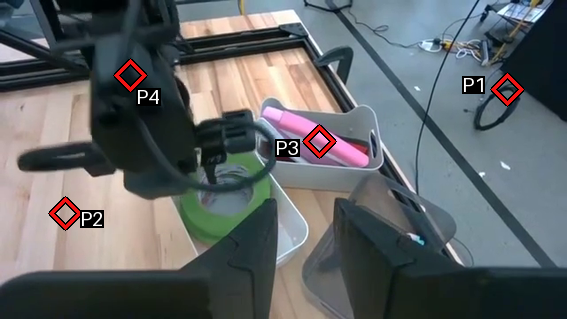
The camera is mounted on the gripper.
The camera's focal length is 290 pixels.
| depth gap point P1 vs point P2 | 124 centimetres |
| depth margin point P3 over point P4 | 26 centimetres |
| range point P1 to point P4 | 211 centimetres |
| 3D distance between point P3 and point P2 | 41 centimetres |
